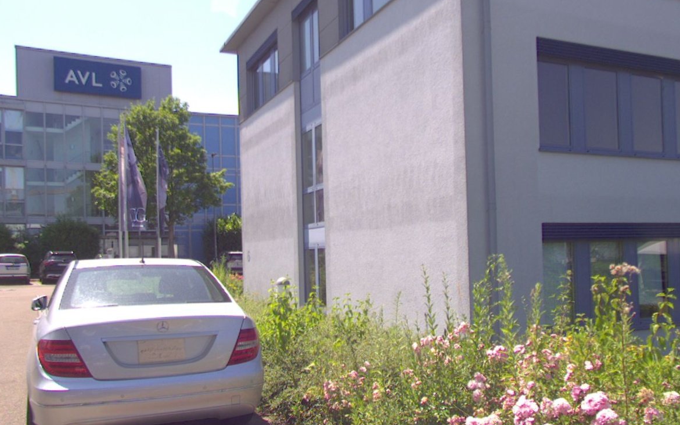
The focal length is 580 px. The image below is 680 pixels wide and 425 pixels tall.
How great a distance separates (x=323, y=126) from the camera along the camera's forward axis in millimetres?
14765

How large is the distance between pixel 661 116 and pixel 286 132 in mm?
9527

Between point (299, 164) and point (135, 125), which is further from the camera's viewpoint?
point (135, 125)

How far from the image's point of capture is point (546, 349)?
10.0 meters

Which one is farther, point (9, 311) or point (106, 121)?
point (106, 121)

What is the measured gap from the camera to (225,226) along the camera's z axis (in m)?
39.9

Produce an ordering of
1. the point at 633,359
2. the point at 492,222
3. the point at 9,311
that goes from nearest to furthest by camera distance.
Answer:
1. the point at 492,222
2. the point at 633,359
3. the point at 9,311

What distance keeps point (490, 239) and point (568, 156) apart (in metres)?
2.33

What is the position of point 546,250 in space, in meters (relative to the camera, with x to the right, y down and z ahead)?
(3.59, 0.65, 10.28)

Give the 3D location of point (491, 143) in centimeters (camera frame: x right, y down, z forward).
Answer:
(247, -108, 964)

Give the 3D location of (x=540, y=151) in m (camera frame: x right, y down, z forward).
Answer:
(3.48, -1.02, 10.29)

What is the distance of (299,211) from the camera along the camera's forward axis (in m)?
16.4

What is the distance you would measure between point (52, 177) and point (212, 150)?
12329 mm

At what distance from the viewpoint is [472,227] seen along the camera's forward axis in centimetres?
953

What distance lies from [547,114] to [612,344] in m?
4.22

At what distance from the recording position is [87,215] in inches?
1575

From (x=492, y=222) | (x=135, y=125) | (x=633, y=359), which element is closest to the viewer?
(x=492, y=222)

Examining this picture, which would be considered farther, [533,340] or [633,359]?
[633,359]

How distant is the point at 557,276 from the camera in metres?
10.7

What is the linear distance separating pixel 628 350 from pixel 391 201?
5.15m

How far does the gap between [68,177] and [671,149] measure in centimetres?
3795

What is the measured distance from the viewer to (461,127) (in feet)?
31.9

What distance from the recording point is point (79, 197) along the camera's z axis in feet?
131
